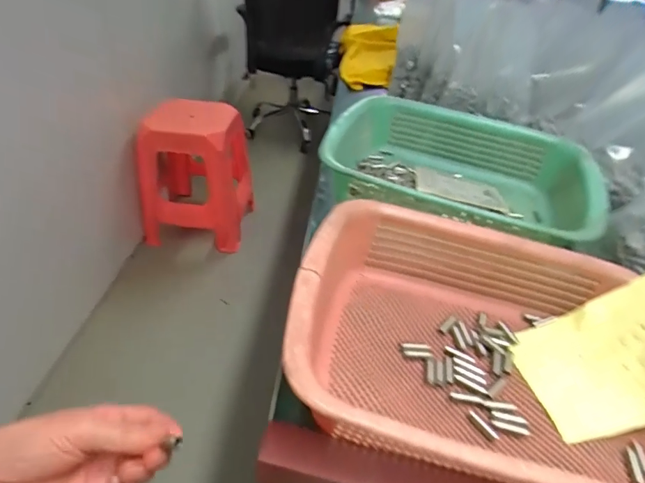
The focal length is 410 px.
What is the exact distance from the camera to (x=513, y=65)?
585 millimetres

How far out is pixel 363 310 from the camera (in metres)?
0.376

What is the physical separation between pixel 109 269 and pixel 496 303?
1.458m

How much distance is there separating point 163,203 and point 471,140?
48.51 inches

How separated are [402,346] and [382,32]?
3.901ft

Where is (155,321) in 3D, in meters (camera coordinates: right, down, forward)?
(-0.598, 0.286, 1.481)

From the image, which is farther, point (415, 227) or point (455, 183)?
point (455, 183)

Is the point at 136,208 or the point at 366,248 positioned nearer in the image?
the point at 366,248

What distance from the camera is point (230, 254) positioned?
5.401 ft

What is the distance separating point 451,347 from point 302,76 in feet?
6.796

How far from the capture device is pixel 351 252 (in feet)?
1.295

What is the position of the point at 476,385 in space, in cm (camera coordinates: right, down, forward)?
(12.4, 11.6, 33.1)

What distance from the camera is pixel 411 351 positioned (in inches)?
13.75

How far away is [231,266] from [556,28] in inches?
52.73

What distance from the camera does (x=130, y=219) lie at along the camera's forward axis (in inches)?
60.27

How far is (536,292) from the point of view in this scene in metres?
0.388

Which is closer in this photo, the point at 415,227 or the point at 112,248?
the point at 415,227

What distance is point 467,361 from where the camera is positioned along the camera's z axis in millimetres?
348

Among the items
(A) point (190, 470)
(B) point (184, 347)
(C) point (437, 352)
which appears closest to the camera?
(C) point (437, 352)

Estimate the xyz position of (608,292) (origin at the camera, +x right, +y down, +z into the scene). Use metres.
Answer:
(0.252, 0.045, 0.364)

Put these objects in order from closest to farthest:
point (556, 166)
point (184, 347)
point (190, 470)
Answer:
point (556, 166) → point (190, 470) → point (184, 347)

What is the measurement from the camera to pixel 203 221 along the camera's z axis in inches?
61.76

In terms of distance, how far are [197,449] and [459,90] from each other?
131.3 centimetres
